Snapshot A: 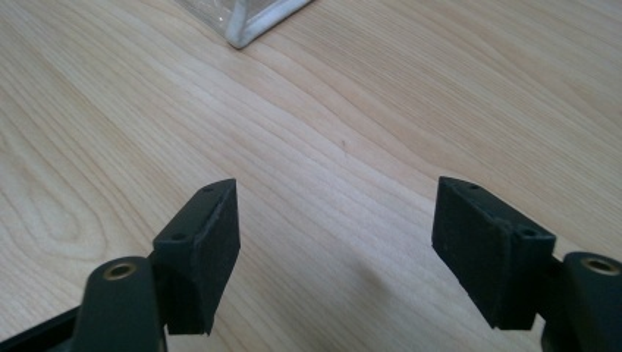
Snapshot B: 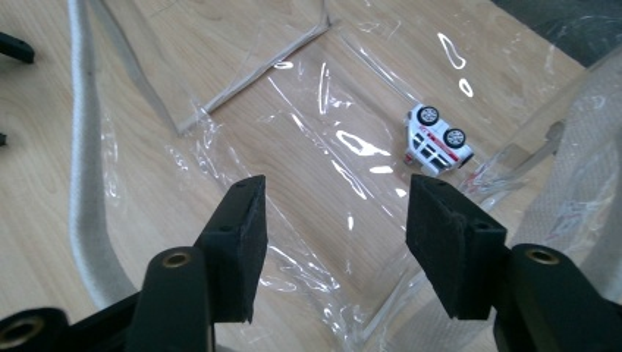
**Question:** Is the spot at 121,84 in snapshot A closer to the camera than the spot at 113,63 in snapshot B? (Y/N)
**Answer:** Y

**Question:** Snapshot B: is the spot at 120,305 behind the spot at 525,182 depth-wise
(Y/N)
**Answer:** N

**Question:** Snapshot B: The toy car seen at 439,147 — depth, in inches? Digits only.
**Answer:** 10.1

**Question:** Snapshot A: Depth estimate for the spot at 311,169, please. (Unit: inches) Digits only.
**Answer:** 5.7

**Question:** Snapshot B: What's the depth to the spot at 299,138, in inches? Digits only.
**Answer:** 11.7

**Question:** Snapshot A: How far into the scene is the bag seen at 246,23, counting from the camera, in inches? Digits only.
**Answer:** 6.6

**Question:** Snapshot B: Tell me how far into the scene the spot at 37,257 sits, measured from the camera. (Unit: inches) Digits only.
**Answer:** 10.3

